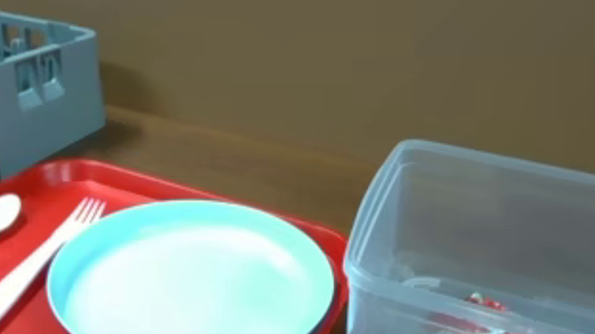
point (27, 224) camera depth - 46.9 centimetres
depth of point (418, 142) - 42.6 centimetres
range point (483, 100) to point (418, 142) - 18.4 centimetres
